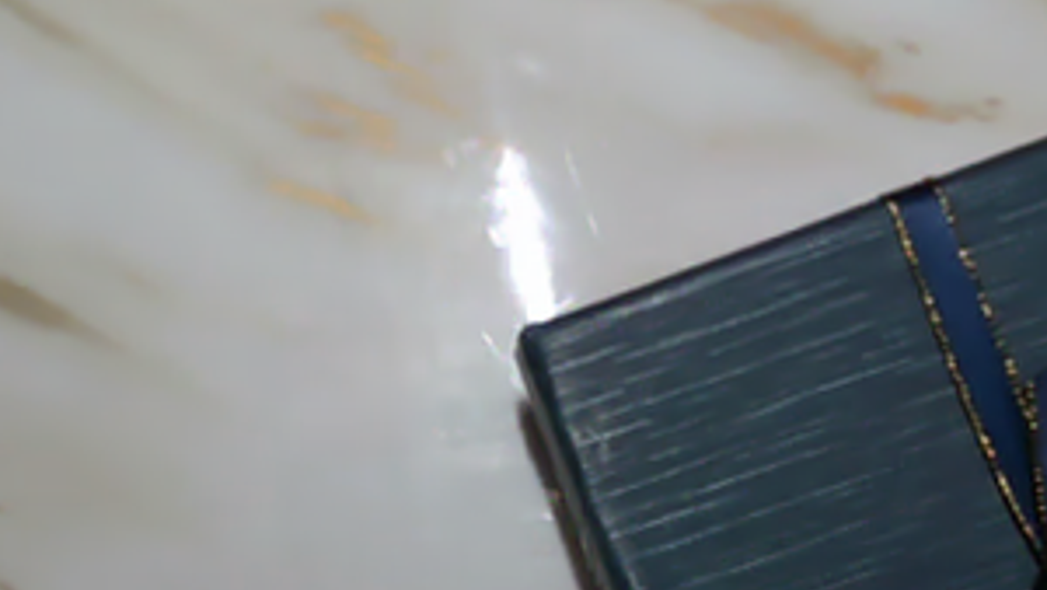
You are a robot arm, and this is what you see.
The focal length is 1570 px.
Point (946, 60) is 0.0 centimeters above the work surface.
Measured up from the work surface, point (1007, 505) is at 9.4 centimeters.
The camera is 35.6 centimeters above the work surface.
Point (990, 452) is 9.4 centimeters above the work surface.
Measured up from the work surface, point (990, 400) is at 9.5 centimeters.
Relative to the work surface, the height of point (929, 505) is 9.2 centimeters.
